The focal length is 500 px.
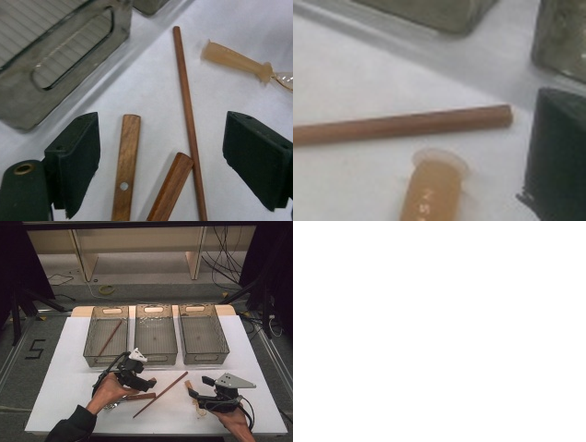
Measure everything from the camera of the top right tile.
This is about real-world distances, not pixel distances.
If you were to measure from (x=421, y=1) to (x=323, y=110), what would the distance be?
0.238 feet

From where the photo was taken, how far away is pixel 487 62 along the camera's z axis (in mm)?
241

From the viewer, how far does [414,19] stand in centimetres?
25.4

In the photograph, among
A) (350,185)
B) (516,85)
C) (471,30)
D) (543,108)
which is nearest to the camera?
(543,108)

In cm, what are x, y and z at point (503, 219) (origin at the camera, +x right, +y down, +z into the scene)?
(2.1, 3.9, 18.7)

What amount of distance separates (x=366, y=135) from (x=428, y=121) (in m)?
0.026

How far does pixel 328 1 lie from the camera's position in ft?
0.894

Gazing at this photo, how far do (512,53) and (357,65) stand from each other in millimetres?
73

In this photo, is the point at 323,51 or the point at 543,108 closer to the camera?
the point at 543,108

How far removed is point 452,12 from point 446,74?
30 millimetres

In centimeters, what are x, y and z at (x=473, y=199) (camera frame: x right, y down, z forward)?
(1.1, 3.3, 19.2)

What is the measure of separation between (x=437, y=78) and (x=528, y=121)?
1.75 inches

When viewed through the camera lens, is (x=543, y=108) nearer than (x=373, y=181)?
Yes

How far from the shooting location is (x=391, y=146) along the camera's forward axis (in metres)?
0.206

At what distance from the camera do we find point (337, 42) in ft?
0.821

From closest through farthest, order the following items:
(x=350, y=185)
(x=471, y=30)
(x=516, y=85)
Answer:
1. (x=350, y=185)
2. (x=516, y=85)
3. (x=471, y=30)

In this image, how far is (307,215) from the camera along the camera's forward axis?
184mm

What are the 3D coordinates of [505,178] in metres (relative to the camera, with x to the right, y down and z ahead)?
(0.024, 0.026, 0.199)

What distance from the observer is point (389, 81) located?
232mm

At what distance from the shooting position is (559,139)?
3.75 inches

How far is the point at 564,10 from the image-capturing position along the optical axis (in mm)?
208

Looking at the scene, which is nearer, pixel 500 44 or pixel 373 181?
pixel 373 181

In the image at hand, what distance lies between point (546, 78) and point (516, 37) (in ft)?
0.098
